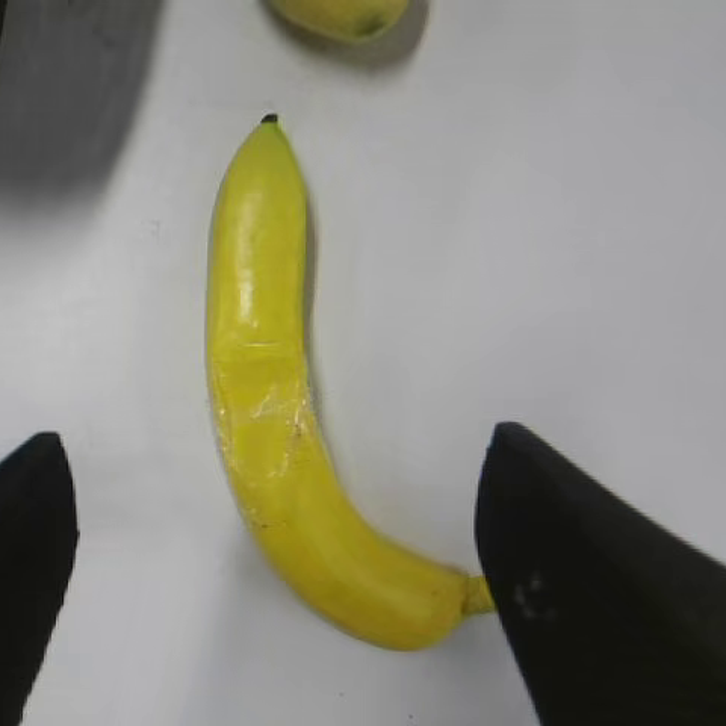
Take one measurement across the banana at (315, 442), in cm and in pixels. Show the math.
True span ~ 14.3 cm
Opposite edges: (214, 216), (408, 650)
Span in pixels = sqrt((408 - 214)**2 + (650 - 216)**2) = 475 px
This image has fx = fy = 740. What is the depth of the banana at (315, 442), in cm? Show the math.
Distance from the camera = focal length * true span / span in pixels = 740 * 14.3 / 475 = 22.3 cm
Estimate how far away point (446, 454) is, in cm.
24.9
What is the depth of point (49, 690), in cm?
24.0
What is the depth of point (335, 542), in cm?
21.8
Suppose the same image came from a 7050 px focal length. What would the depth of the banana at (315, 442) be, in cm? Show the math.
Distance from the camera = focal length * true span / span in pixels = 7050 * 14.3 / 475 = 212.2 cm
